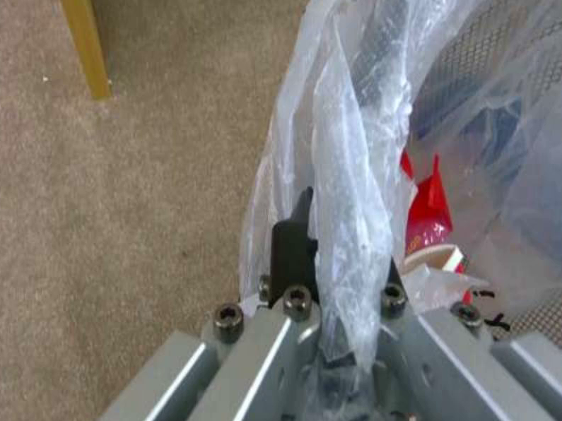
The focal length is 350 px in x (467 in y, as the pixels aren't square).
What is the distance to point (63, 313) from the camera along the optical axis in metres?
0.376

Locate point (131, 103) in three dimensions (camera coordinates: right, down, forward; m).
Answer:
(-0.210, -0.113, 0.485)

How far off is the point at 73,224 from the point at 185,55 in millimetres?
250

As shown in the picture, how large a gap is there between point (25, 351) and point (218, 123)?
0.306 metres

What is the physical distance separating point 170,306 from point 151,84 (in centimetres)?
25.3

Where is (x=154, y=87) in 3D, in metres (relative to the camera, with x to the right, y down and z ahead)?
(-0.184, -0.134, 0.501)

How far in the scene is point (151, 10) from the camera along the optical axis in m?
0.553

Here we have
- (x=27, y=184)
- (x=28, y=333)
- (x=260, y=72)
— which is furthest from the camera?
(x=260, y=72)

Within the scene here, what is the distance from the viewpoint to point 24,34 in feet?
1.619

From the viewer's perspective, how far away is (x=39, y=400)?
0.345 metres

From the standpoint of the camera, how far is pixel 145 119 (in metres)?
0.480

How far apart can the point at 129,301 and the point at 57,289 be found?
0.078m

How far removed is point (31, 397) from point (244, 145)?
1.076 feet

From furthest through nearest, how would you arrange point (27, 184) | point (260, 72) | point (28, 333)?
point (260, 72)
point (27, 184)
point (28, 333)

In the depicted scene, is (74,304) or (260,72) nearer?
(74,304)

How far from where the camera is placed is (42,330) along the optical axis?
367mm

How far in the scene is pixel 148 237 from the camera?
0.422 meters

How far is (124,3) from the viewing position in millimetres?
548

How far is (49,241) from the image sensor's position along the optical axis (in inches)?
15.74

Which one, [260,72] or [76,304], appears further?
[260,72]

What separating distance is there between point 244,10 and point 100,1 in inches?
9.01

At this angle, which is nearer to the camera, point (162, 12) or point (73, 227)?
point (73, 227)

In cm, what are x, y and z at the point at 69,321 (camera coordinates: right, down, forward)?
(-23.1, 9.1, 37.4)
